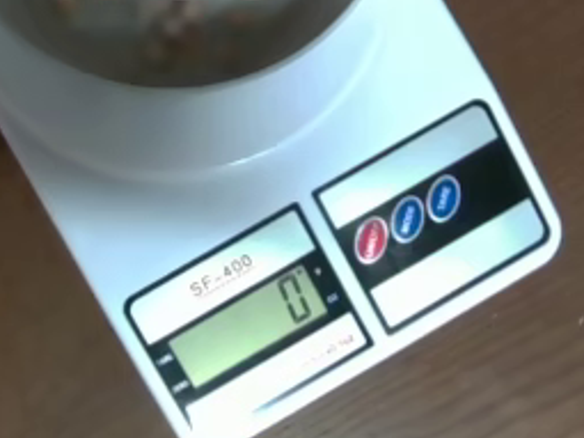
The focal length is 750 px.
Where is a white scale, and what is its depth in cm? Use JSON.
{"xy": [298, 209], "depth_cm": 25.0}
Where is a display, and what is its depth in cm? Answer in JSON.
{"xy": [282, 303], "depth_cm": 25.1}
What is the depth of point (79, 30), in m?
0.227
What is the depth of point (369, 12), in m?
0.245
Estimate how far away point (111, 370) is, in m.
0.267
